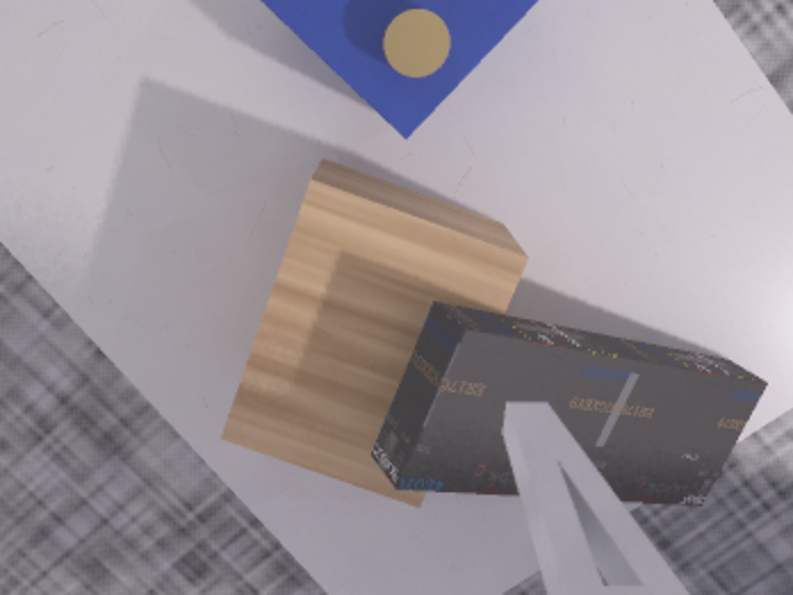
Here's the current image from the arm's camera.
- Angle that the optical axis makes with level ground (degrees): 73
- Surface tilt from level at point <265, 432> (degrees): 0
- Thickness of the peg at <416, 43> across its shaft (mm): 19
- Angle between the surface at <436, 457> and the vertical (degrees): 63
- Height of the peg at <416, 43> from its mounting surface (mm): 10
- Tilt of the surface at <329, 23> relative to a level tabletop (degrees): 0
